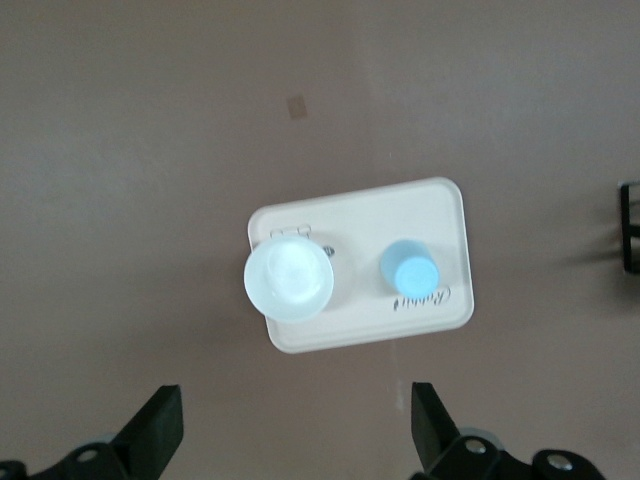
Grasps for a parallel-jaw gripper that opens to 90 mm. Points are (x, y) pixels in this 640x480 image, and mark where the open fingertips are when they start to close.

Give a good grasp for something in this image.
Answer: [[387, 288], [433, 250]]

